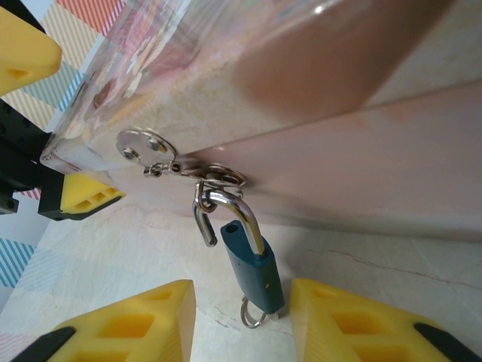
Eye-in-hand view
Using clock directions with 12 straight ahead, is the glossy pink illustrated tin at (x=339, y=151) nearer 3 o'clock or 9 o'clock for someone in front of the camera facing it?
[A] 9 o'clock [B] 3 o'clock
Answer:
A
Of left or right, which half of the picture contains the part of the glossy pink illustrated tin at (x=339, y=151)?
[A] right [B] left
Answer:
A
